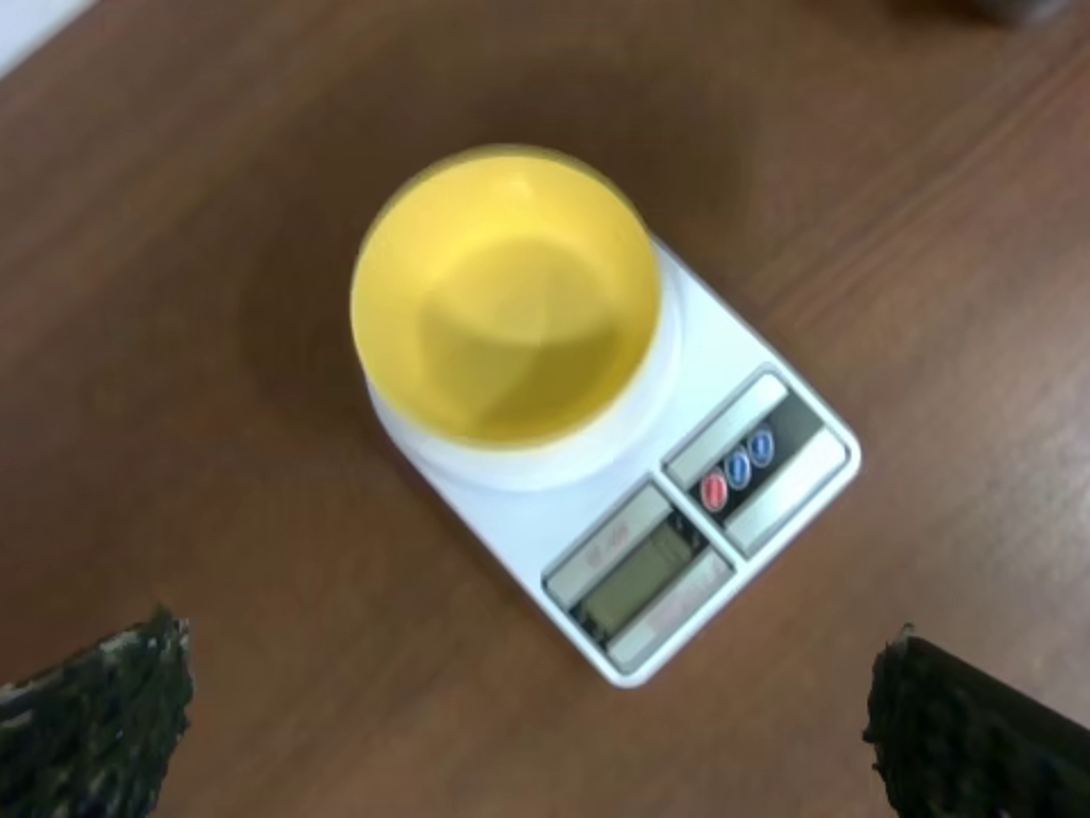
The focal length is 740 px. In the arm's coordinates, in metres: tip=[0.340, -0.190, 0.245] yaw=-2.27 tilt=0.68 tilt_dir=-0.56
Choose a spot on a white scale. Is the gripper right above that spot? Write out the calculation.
White scale: pixel (634, 519)
Going straight down, the gripper lands at: (596, 601)
Error right in the image ≈ 0.017 m
Error up in the image ≈ 0.035 m
Image right, in the arm's axes = (cos(yaw), sin(yaw)) = (cos(-2.27), sin(-2.27)) = (-0.644, -0.765)
Image up, in the arm's axes = (-sin(yaw), cos(yaw)) = (0.765, -0.644)
Move = error right × image right + error up × image up = 0.017 × (-0.644, -0.765) + 0.035 × (0.765, -0.644) = (0.016, -0.036) m
Target = tip + move = (0.340, -0.190) + (0.016, -0.036) = (0.356, -0.226) m
Length of the move = √(0.016² + (-0.036)²) = 0.039 m
Lined up (within 0.02 m)? 0.039 ≥ 0.02, so no
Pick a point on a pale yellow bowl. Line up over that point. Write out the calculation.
Pale yellow bowl: pixel (507, 280)
Going straight down, the gripper lands at: (596, 601)
Error right in the image ≈ -0.038 m
Error up in the image ≈ 0.138 m
Image right, in the arm's axes = (cos(yaw), sin(yaw)) = (cos(-2.27), sin(-2.27)) = (-0.644, -0.765)
Image up, in the arm's axes = (-sin(yaw), cos(yaw)) = (0.765, -0.644)
Move = error right × image right + error up × image up = -0.038 × (-0.644, -0.765) + 0.138 × (0.765, -0.644) = (0.130, -0.060) m
Target = tip + move = (0.340, -0.190) + (0.130, -0.060) = (0.470, -0.250) m
Length of the move = √(0.130² + (-0.060)²) = 0.143 m
Lined up to begin with (within 0.02 m)? 0.143 ≥ 0.02, so no
